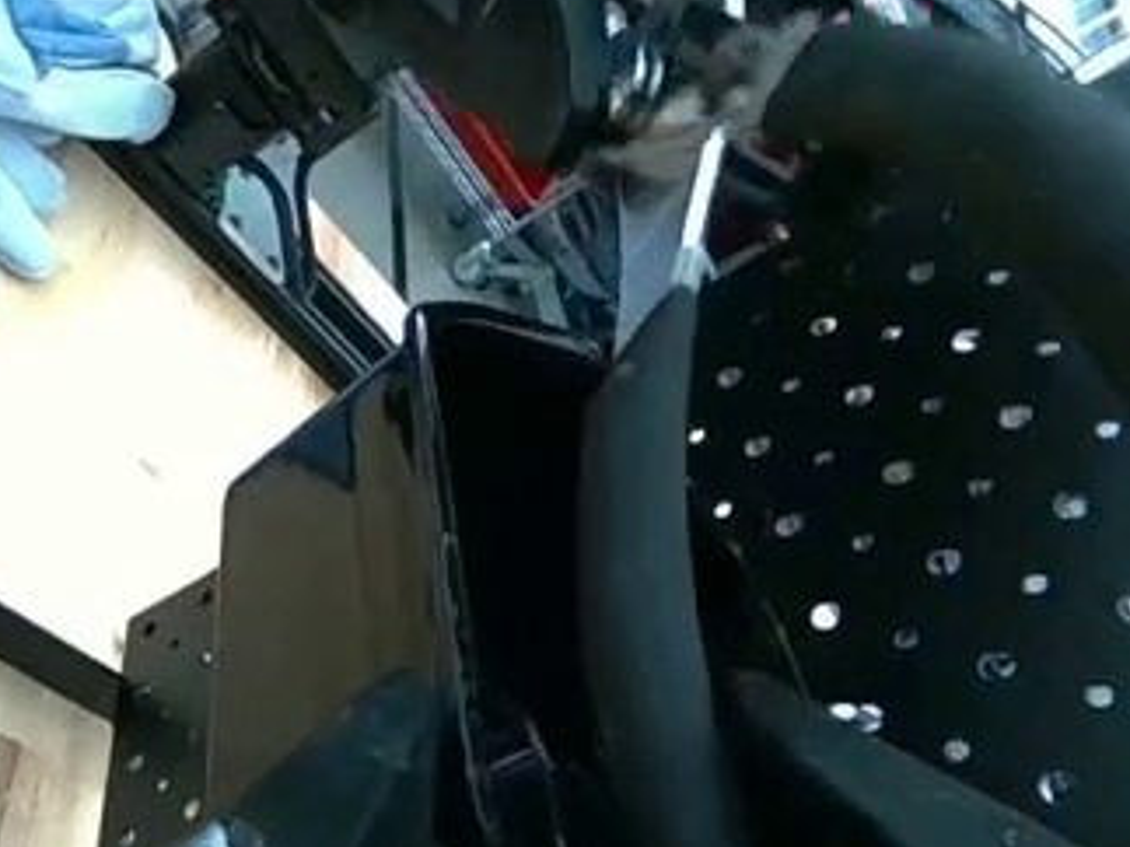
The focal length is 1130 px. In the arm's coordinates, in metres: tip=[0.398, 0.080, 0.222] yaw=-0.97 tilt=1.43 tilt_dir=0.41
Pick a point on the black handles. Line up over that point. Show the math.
Black handles: at (641, 659)
Where the gripper would land: (511, 748)
Gap right in the picture ≈ -0.010 m (measured parallel to the ground, though from here the point appears right of the landing spot)
Gap up in the picture ≈ -0.009 m (measured parallel to the ground, though from here the point appears above the landing spot)
Picture right, in the arm's axes = (cos(yaw), sin(yaw)) = (cos(-0.97), sin(-0.97)) = (0.565, -0.825)
Picture up, in the arm's axes = (-sin(yaw), cos(yaw)) = (0.825, 0.565)
Move = gap right × picture right + gap up × picture up = -0.010 × (0.565, -0.825) + (-0.009) × (0.825, 0.565) = (-0.013, 0.003) m
Target = tip + move = (0.398, 0.080) + (-0.013, 0.003) = (0.385, 0.083) m
Length of the move = √((-0.013)² + 0.003²) = 0.013 m
Lined up to begin with (within 0.02 m)? 0.013 < 0.02, so yes
